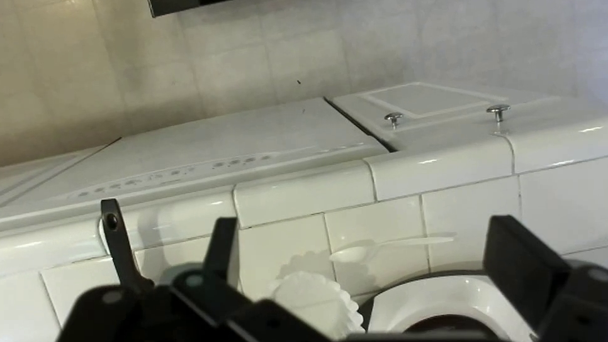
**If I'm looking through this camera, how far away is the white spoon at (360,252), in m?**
0.536m

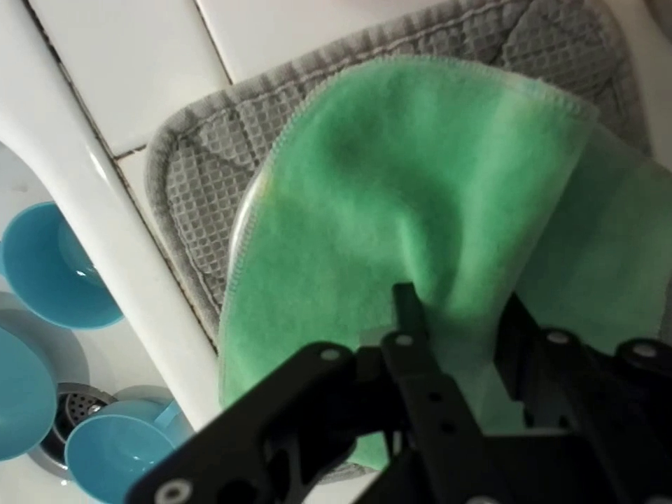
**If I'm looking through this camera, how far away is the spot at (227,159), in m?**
0.198m

